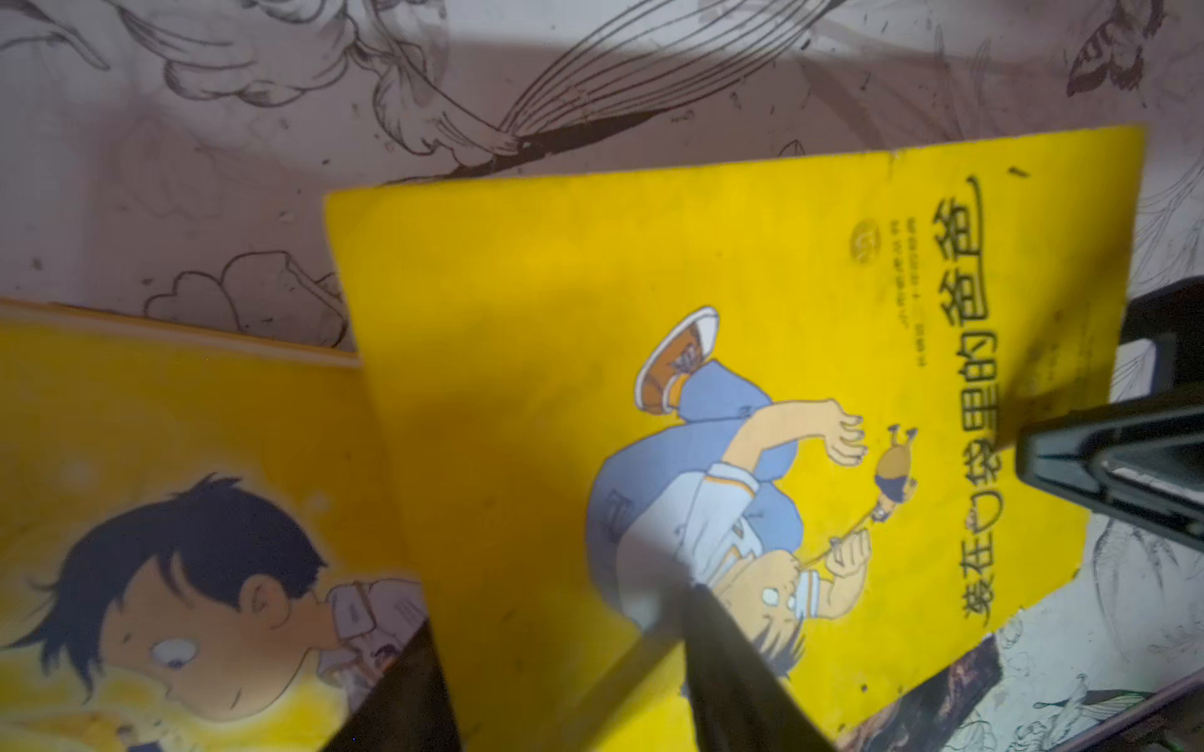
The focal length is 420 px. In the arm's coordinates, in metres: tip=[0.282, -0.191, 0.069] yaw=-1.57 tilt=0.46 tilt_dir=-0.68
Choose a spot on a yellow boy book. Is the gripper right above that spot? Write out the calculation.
Yellow boy book: pixel (717, 377)
Spot straight below the gripper: (575, 611)
Offset right in the picture ≈ 0.027 m
Offset up in the picture ≈ 0.050 m
Picture right, in the arm's axes = (cos(yaw), sin(yaw)) = (cos(-1.57), sin(-1.57)) = (0.001, -1.000)
Picture up, in the arm's axes = (-sin(yaw), cos(yaw)) = (1.000, 0.001)
Move = offset right × picture right + offset up × picture up = 0.027 × (0.001, -1.000) + 0.050 × (1.000, 0.001) = (0.050, -0.027) m
Target = tip + move = (0.282, -0.191) + (0.050, -0.027) = (0.332, -0.218) m
Length of the move = √(0.050² + (-0.027)²) = 0.057 m
Lined up (within 0.02 m)? 0.057 ≥ 0.02, so no
